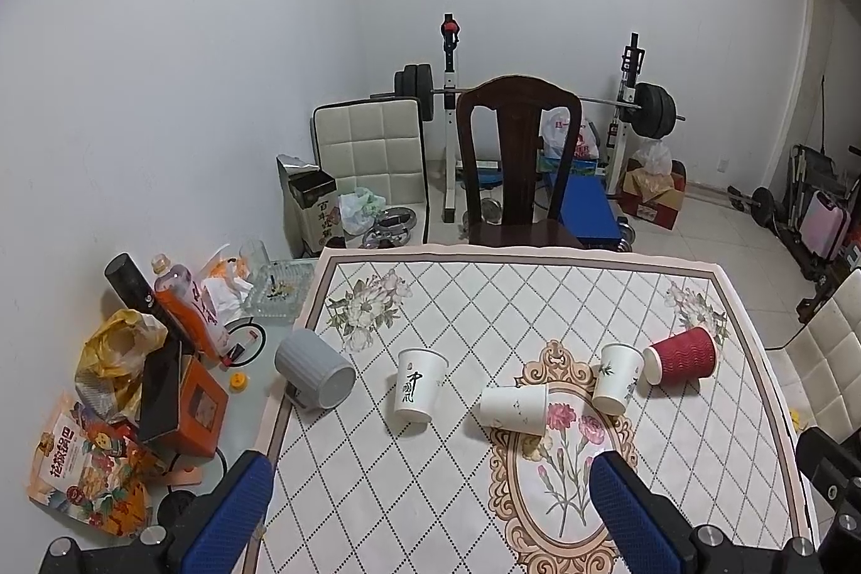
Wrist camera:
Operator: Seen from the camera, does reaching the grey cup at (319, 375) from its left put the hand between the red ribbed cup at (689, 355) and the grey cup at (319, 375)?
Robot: no
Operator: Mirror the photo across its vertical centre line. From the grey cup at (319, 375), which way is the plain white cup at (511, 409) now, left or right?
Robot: left
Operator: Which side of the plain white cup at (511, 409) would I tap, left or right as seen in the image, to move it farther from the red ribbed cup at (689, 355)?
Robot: right
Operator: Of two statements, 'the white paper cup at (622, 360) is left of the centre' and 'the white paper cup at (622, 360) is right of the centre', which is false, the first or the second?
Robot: the first
